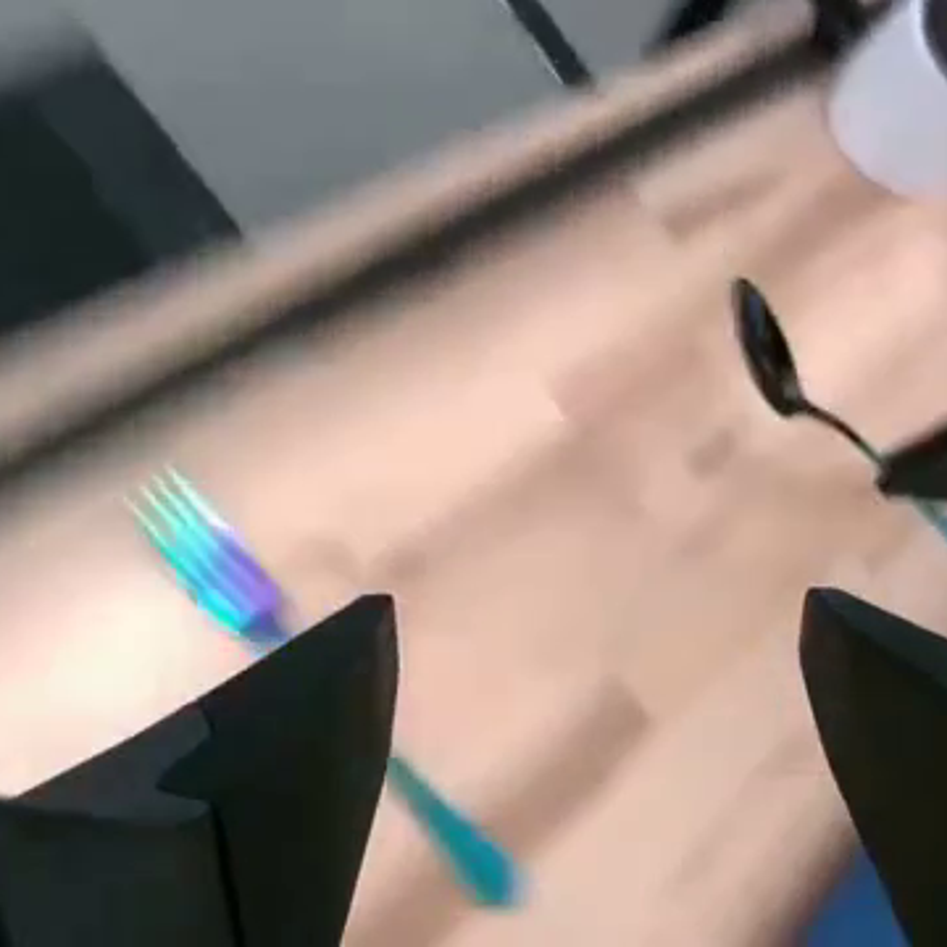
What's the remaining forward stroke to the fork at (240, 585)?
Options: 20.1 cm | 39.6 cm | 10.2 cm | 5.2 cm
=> 20.1 cm
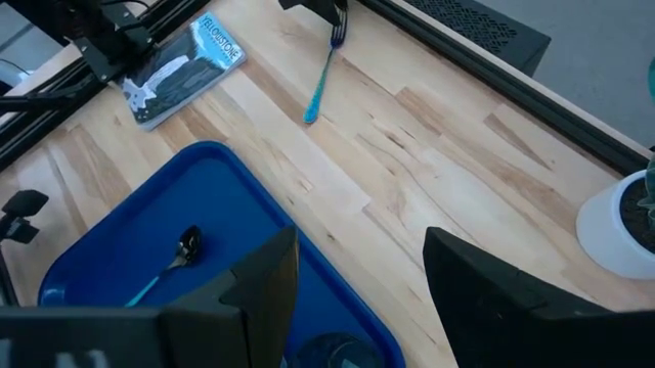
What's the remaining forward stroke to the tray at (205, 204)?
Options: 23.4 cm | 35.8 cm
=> 35.8 cm
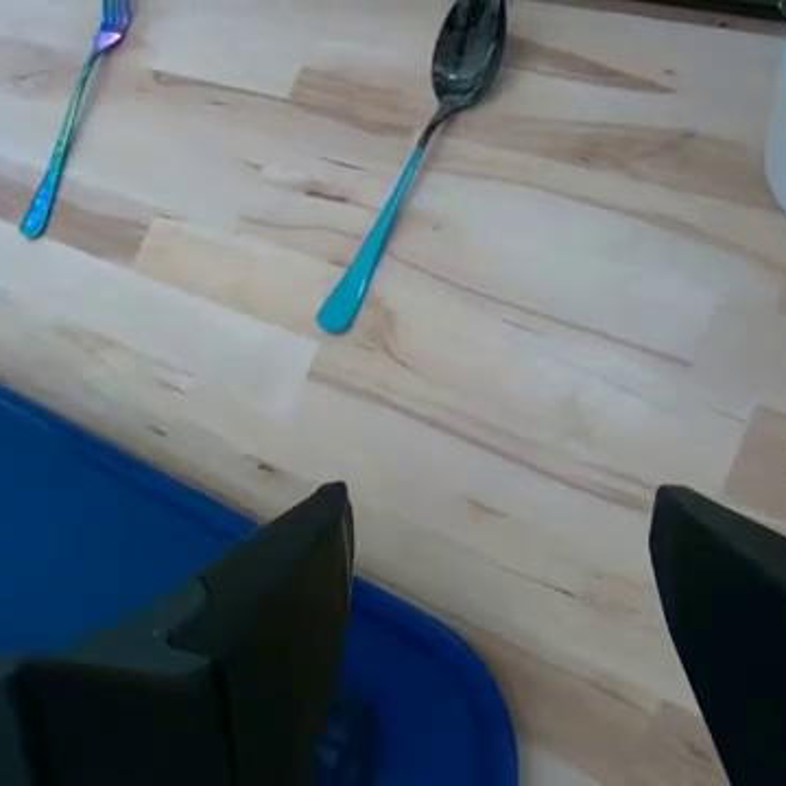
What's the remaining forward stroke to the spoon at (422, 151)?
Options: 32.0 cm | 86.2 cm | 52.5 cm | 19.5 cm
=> 32.0 cm
